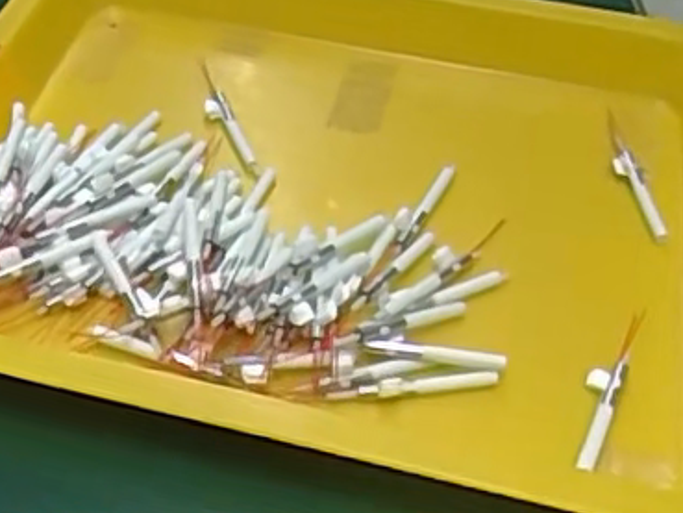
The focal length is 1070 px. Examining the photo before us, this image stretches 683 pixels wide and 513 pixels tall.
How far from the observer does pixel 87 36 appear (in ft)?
1.68

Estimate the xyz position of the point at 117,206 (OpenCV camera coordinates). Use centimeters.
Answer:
(-8.9, -2.0, 41.6)

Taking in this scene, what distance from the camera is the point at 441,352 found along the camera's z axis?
0.39 meters

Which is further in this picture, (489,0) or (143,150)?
(489,0)

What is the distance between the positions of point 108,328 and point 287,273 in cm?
6.9

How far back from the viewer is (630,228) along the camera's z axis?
0.44 meters

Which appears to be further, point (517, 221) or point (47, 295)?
point (517, 221)

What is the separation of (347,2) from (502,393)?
22.0cm

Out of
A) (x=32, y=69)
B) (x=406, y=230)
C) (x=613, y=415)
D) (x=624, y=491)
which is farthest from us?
(x=32, y=69)

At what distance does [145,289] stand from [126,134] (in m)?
0.09

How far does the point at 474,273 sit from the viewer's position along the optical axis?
0.42 metres

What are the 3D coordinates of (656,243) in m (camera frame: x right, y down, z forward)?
(0.124, -0.006, 0.436)

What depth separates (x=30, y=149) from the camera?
1.422ft

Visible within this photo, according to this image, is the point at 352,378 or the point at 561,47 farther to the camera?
the point at 561,47

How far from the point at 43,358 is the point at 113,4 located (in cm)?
23.9

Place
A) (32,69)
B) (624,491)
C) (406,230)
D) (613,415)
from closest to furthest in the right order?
(624,491)
(613,415)
(406,230)
(32,69)

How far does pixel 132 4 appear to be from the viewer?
52.4 cm

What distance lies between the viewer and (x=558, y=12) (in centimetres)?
50.5

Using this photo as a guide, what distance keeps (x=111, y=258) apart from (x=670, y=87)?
0.27m

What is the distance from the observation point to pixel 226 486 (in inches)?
14.19

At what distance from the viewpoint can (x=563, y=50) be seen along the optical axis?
1.662ft

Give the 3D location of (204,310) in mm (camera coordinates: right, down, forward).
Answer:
(-49, 19, 382)

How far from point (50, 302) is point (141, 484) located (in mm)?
77
